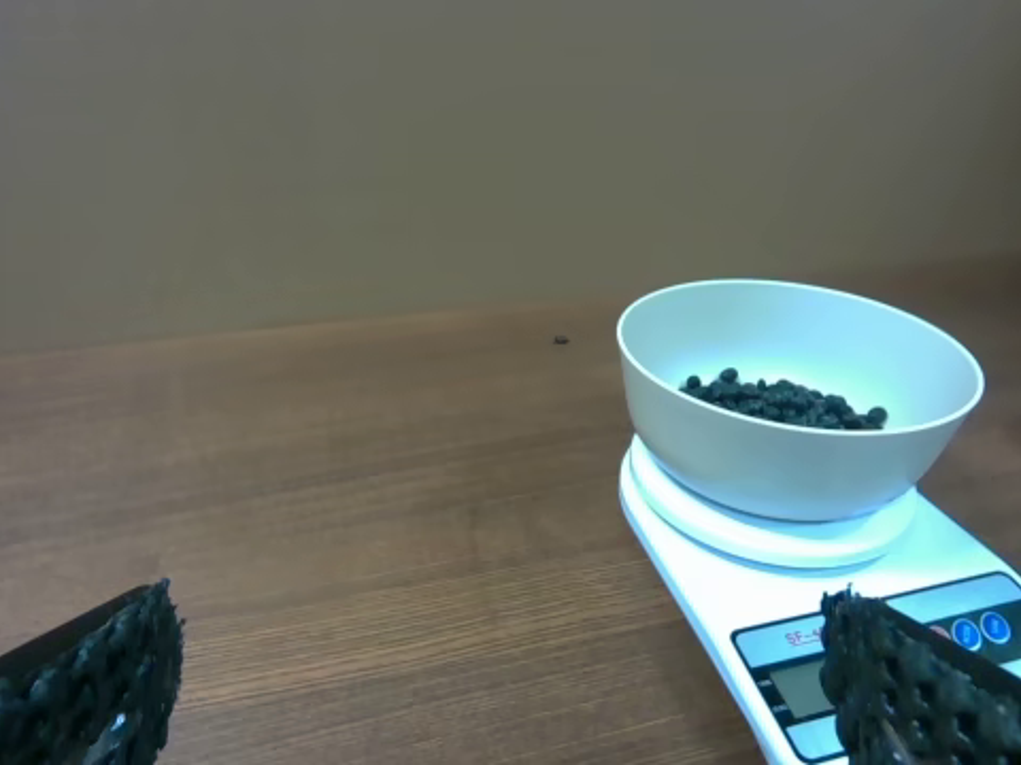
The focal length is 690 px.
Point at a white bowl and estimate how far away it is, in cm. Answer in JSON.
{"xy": [800, 332], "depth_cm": 39.9}
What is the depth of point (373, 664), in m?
0.29
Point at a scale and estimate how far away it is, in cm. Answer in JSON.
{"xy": [749, 566], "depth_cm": 30.8}
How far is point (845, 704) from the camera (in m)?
0.10
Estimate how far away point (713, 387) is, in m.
0.39
